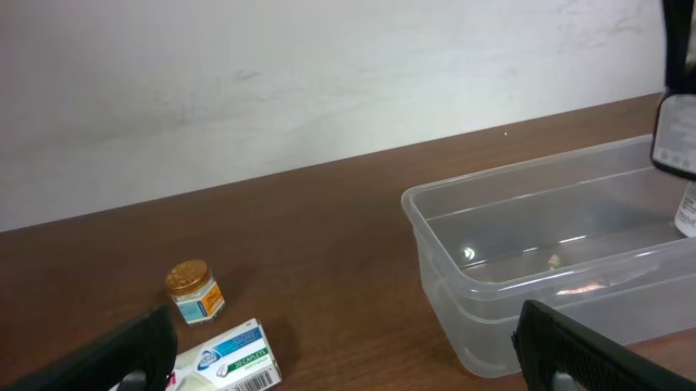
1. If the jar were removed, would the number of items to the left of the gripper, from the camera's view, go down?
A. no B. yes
B
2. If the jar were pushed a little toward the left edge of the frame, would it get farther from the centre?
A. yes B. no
A
